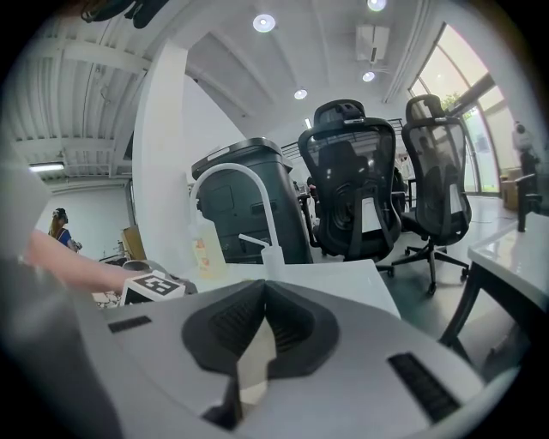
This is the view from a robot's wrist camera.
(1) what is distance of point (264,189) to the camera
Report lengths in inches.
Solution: I'd say 12.2 inches.
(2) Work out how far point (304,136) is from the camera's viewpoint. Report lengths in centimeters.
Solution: Roughly 53.0 centimeters from the viewpoint.
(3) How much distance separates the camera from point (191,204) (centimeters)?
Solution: The depth is 31.2 centimeters.
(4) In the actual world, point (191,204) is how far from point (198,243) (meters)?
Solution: 0.168 meters or so.
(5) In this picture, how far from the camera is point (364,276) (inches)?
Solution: Looks like 10.1 inches.
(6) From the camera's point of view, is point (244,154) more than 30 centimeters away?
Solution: yes
